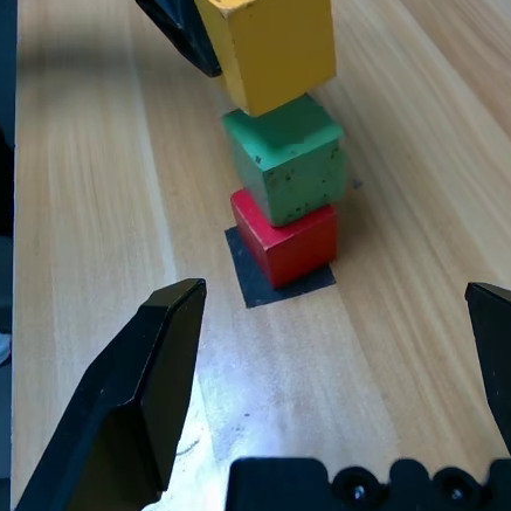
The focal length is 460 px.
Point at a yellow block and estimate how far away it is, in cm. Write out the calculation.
Location: (269, 42)
Endpoints: (215, 56), (334, 47)
Size in the image = √((334 − 215)² + (56 − 47)²) = 119 px
Physical size ≈ 4.4 cm
Depth = focal length × physical size / size in the image = 460 × 4.4 / 119 = 17.0 cm
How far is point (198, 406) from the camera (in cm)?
21.6
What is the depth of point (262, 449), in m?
0.20
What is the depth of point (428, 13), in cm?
37.2
